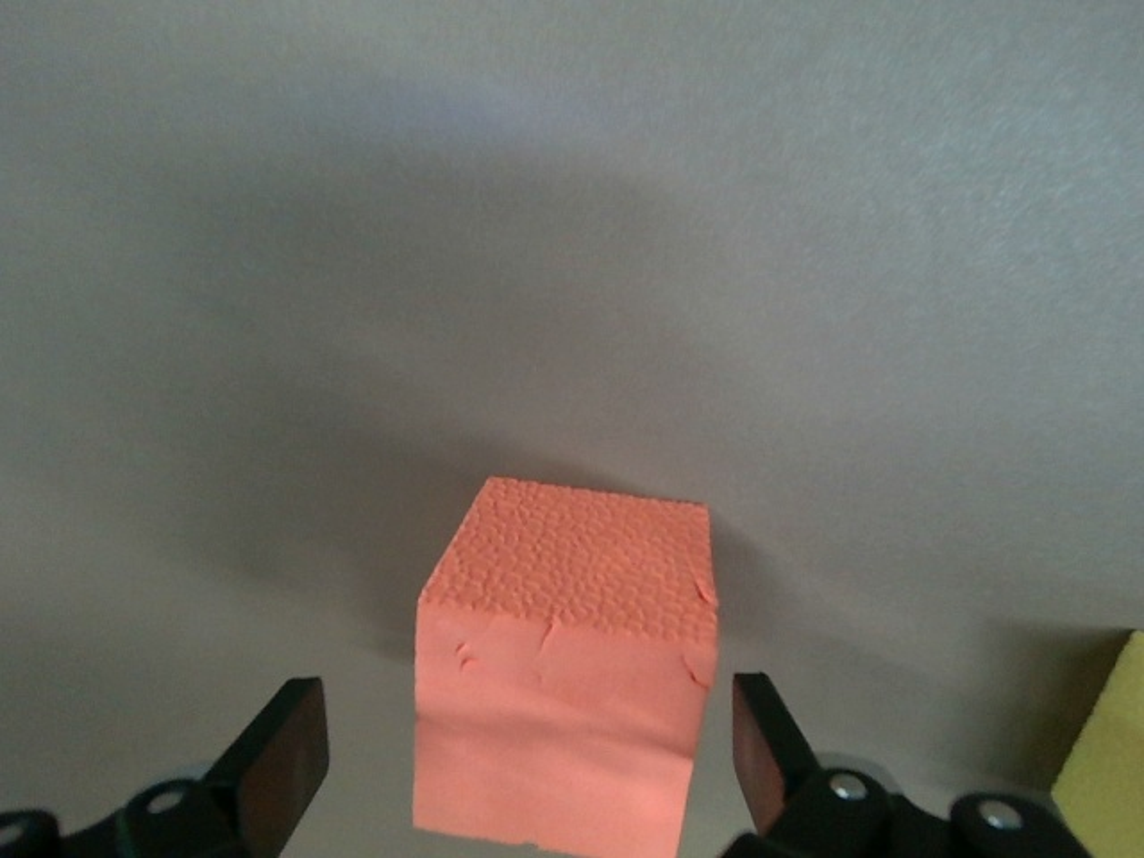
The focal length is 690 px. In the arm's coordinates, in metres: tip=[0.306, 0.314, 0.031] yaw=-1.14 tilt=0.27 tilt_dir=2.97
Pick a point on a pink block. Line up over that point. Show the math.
Pink block: pixel (569, 630)
Spot straight below the gripper: (531, 683)
Error right in the picture ~ 0.014 m
Error up in the picture ~ 0.034 m
Picture right, in the arm's axes = (cos(yaw), sin(yaw)) = (cos(-1.14), sin(-1.14)) = (0.418, -0.909)
Picture up, in the arm's axes = (-sin(yaw), cos(yaw)) = (0.909, 0.418)
Move = error right * picture right + error up * picture up = 0.014 * (0.418, -0.909) + 0.034 * (0.909, 0.418) = (0.037, 0.001) m
Target = tip + move = (0.306, 0.314) + (0.037, 0.001) = (0.343, 0.315) m
Length of the move = sqrt(0.037**2 + 0.001**2) = 0.037 m
Lined up already (within 0.02 m)? 0.037 >= 0.02, so no
